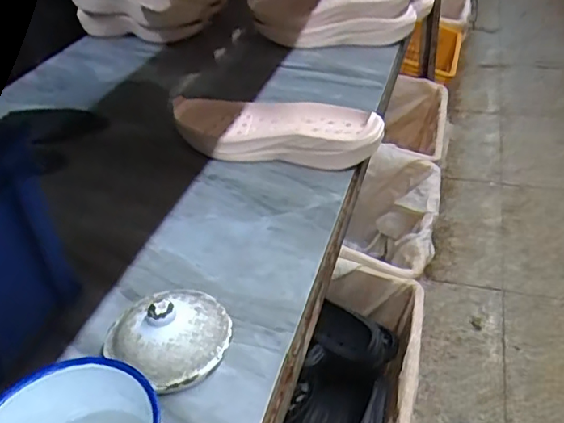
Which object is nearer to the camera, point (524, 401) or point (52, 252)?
point (52, 252)

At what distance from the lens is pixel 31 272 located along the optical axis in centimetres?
46.4

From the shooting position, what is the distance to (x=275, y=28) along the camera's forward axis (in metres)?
1.091

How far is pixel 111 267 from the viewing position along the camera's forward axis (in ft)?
1.834

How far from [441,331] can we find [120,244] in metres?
1.312

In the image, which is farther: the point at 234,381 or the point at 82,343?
the point at 82,343

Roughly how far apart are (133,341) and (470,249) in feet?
5.652

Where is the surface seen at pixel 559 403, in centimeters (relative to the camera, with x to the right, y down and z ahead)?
(72.3, 50.0, 144.9)

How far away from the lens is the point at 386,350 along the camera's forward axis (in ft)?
3.691

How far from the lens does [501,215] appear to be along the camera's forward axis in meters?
2.139

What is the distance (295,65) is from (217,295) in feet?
1.804

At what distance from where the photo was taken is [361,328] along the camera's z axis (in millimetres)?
1059

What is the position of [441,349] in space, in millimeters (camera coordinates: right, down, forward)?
(466, 402, 1624)

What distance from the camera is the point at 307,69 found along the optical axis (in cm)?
93.0

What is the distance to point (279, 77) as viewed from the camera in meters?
0.927

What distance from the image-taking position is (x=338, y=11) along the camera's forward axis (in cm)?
94.8

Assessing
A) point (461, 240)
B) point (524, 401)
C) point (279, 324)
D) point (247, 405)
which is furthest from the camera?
point (461, 240)

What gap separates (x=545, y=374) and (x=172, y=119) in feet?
4.250

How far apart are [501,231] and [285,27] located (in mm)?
1352

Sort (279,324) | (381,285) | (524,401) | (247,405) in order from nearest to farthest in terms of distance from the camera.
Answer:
(247,405), (279,324), (381,285), (524,401)

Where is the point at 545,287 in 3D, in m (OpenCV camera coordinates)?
(0.850, 0.247, 1.798)

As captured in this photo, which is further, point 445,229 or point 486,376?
point 445,229

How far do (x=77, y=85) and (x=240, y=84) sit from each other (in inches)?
11.86
